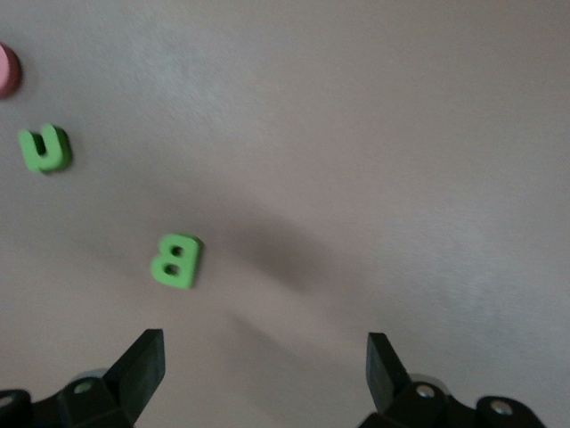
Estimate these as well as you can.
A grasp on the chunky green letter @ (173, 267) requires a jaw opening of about 2.4 centimeters.
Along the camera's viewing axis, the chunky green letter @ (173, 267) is 21.3 centimeters out.
